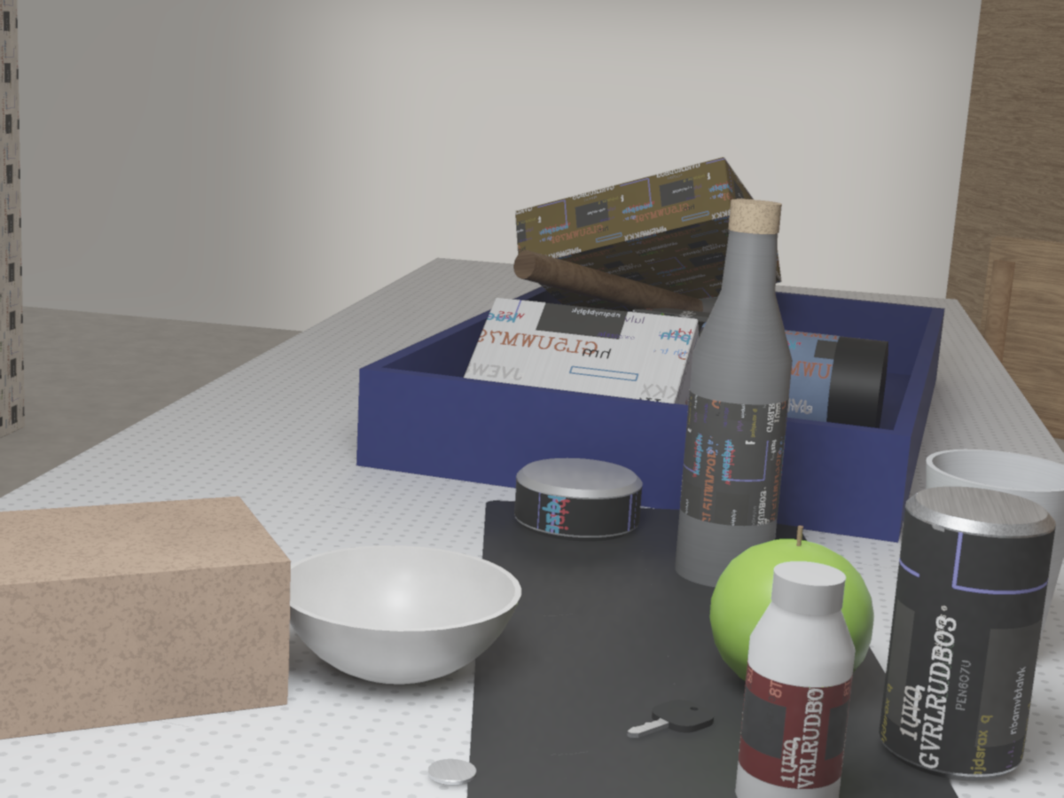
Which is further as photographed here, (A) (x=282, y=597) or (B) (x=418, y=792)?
(A) (x=282, y=597)

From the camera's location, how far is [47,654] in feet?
2.22

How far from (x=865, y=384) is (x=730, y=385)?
383 millimetres

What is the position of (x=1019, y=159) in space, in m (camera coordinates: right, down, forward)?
(1.681, -0.827, 5.249)

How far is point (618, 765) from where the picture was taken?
0.69 meters

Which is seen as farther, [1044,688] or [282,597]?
[1044,688]

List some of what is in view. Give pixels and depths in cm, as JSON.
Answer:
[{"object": "coin", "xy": [451, 771], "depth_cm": 66.6}, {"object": "bottle", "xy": [797, 688], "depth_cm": 63.1}]

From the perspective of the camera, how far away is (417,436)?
44.32 inches

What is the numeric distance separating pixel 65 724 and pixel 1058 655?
53.1 centimetres

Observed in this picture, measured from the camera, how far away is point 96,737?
0.69m

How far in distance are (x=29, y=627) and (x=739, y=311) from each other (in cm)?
43.8

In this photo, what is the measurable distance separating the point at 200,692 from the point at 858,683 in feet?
1.10

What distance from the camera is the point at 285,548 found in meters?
0.95

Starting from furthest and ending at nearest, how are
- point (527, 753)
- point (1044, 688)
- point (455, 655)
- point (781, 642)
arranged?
point (1044, 688) > point (455, 655) > point (527, 753) > point (781, 642)

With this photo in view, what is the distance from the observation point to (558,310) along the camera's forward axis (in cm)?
120.5

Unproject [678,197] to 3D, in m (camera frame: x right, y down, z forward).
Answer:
(0.129, -0.178, 1.341)

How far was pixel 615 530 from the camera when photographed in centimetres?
99.7

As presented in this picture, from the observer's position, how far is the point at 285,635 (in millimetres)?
721
